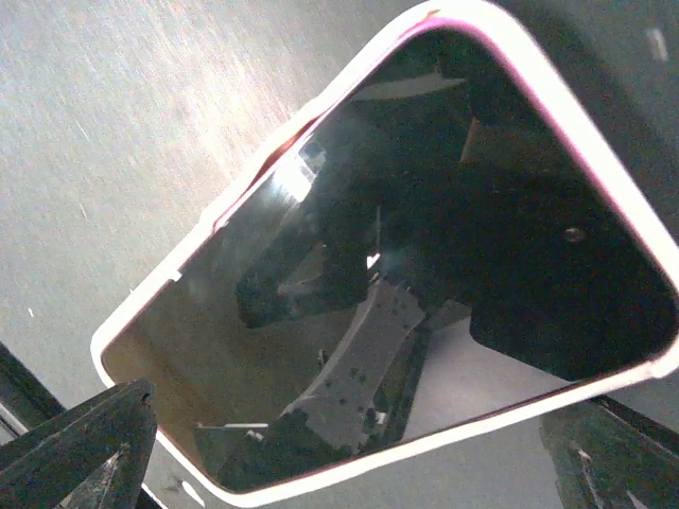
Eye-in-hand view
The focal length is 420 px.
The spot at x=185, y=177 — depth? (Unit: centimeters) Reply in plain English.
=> The range from the camera to the spot at x=185, y=177 is 10.7 centimeters.
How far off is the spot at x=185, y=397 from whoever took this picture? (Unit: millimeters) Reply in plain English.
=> From where the picture was taken, the spot at x=185, y=397 is about 137 millimeters away.
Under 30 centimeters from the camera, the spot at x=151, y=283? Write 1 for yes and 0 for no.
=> 1
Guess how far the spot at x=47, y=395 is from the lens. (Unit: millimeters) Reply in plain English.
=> Relative to the camera, the spot at x=47, y=395 sits at a depth of 188 millimeters.
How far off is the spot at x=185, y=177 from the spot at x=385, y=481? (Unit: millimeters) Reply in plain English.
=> The 3D distance between the spot at x=385, y=481 and the spot at x=185, y=177 comes to 108 millimeters.
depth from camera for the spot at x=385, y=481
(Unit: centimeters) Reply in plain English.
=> From the viewpoint of this photo, the spot at x=385, y=481 is 12.9 centimeters away.
